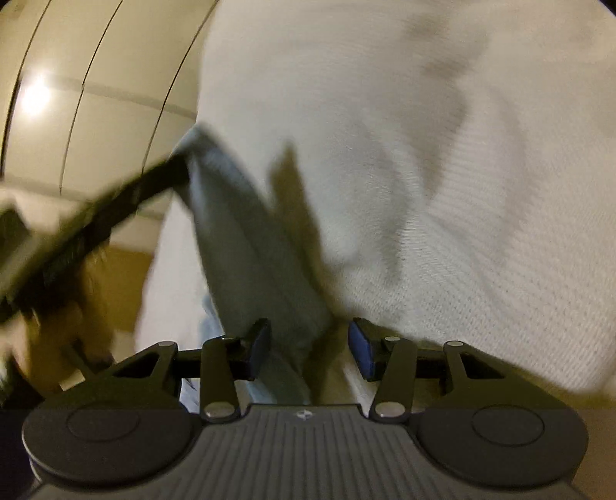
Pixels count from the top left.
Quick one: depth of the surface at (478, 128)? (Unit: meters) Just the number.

0.098

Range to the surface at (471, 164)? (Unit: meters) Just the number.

0.101

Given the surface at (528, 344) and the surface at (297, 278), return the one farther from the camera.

surface at (297, 278)

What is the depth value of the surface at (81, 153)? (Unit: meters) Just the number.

1.576

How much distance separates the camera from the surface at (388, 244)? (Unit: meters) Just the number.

0.134

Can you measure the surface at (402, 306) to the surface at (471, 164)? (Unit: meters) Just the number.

0.070

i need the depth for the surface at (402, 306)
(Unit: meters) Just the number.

0.124

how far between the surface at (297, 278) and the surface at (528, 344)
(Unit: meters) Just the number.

0.124

